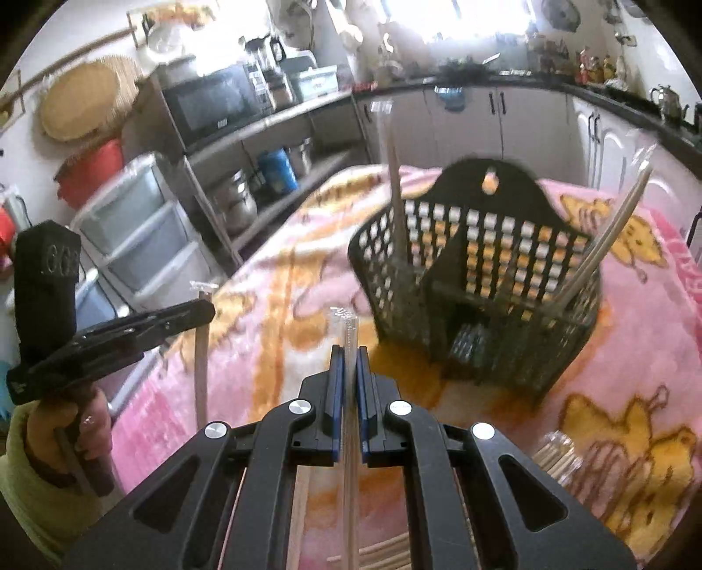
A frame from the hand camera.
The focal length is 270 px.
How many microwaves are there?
One
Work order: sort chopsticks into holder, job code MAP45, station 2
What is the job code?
MAP45
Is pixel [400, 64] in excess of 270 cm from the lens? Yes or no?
no
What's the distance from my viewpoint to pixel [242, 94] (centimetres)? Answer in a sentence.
The camera is separated from pixel [242, 94] by 79.2 cm.
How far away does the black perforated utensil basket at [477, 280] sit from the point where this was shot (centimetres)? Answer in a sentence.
Relative to the camera, the black perforated utensil basket at [477, 280] sits at a depth of 22.8 cm.
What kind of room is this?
A kitchen
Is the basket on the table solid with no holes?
No, the basket on the table is perforated with many holes.
